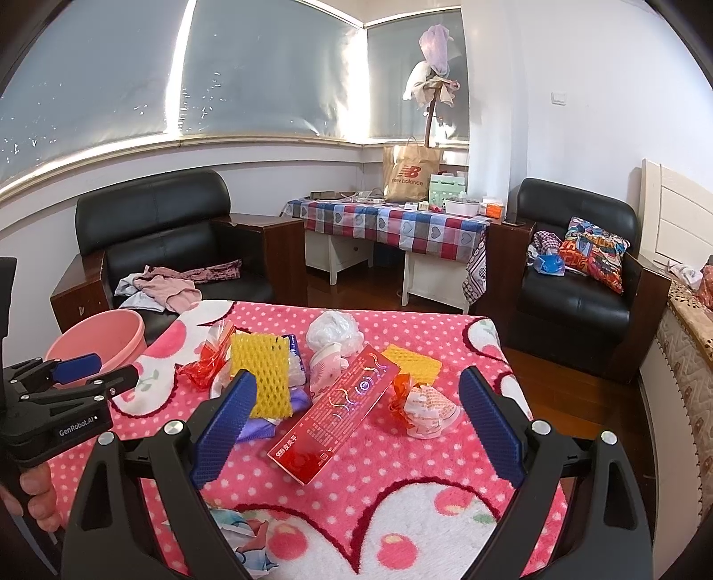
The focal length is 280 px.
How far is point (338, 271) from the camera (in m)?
1.98
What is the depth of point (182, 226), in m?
1.05
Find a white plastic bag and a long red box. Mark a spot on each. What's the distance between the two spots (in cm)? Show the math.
White plastic bag: at (338, 327), depth ≈ 32.6 cm
Long red box: at (317, 436), depth ≈ 19.9 cm
Gap in the image plane ≈ 7.5 cm
Depth gap = 32.6 - 19.9 = 12.7 cm
Straight-line distance = sqrt(gap in the image plane^2 + depth gap^2) = sqrt(7.5^2 + 12.7^2) = 14.7 cm
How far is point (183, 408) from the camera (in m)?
0.24
